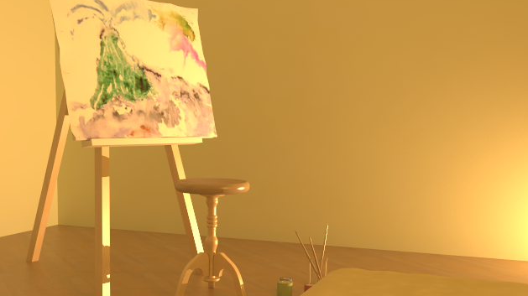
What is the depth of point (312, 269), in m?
3.663
